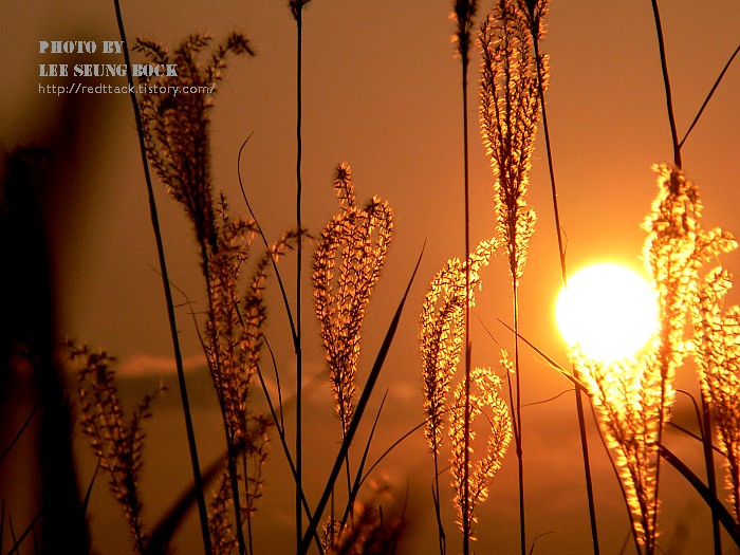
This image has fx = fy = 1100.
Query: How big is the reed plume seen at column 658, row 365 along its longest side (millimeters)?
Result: Roughly 310 millimeters at its longest.
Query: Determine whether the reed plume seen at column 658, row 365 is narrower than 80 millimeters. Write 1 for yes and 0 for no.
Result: 0
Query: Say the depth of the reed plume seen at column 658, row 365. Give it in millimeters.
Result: 896 millimeters.
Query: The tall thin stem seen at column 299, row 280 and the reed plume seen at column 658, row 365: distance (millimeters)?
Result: They're about 395 millimeters apart.
